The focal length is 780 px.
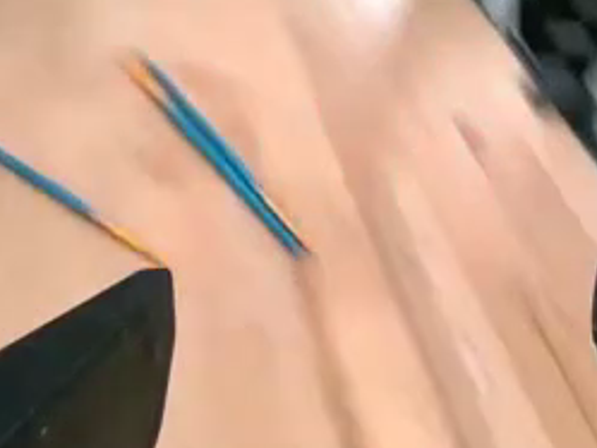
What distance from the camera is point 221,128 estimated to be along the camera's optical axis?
0.446 metres

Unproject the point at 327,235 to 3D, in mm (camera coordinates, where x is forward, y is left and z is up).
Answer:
(403, -15, -6)

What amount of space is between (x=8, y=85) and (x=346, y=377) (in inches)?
9.68

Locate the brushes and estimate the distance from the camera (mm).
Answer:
[219, 152], 427 mm

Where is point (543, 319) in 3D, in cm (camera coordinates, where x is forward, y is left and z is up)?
(39.8, -12.4, -4.8)

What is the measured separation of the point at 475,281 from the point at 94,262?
0.192 m

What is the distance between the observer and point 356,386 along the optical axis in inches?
13.45

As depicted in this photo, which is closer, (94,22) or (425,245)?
(425,245)

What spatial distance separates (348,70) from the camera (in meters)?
0.522

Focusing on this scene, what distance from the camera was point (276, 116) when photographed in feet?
1.530

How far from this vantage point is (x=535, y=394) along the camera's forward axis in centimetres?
36.2

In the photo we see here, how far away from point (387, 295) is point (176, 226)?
108 millimetres

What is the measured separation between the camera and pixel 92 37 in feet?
1.566

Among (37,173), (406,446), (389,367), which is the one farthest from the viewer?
(37,173)

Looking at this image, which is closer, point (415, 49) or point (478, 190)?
point (478, 190)

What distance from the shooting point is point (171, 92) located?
0.456 meters

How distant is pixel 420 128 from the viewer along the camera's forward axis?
0.496 metres

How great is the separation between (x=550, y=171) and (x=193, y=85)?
233mm
